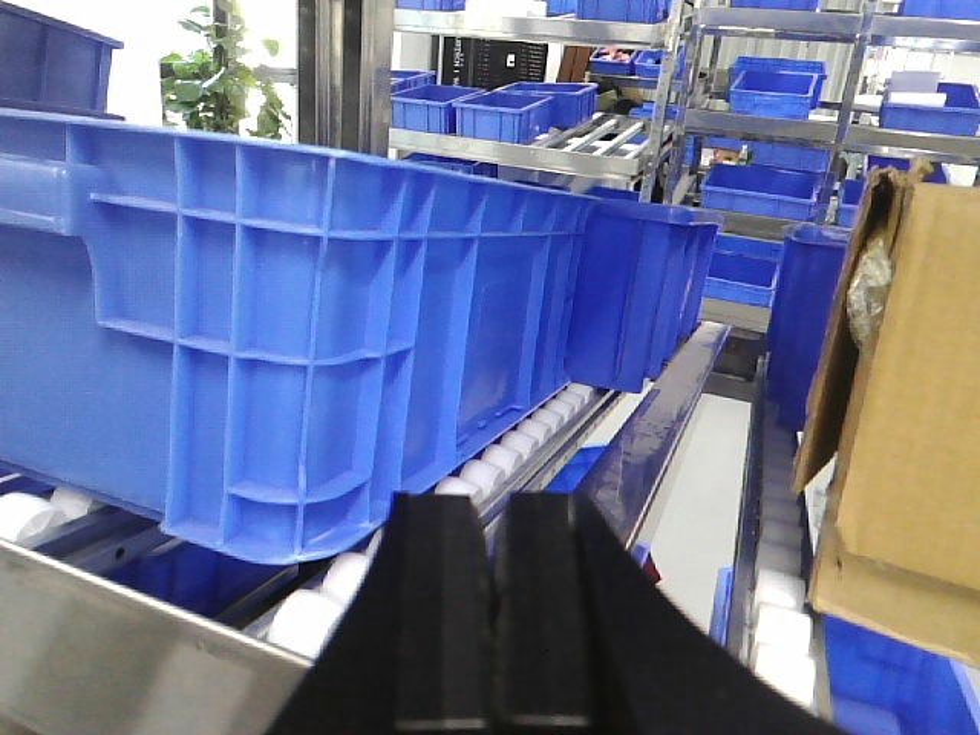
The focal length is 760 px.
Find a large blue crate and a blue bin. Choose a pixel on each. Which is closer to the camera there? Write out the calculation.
Large blue crate: at (225, 366), depth ≈ 30.5 cm
Blue bin: at (815, 251), depth ≈ 61.7 cm
Depths: 30.5 < 61.7
Closer: large blue crate
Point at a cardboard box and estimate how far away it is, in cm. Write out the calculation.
Pixel: (893, 401)
Opposite edges: (887, 170), (887, 633)
Apparent size = 633 - 170 = 463 px
Actual size ≈ 20.4 cm
Distance from the camera = focal length · actual size / apparent size = 760 · 20.4 / 463 = 33.5 cm
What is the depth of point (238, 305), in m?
0.292
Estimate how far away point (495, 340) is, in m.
0.487
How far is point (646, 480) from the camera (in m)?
0.425
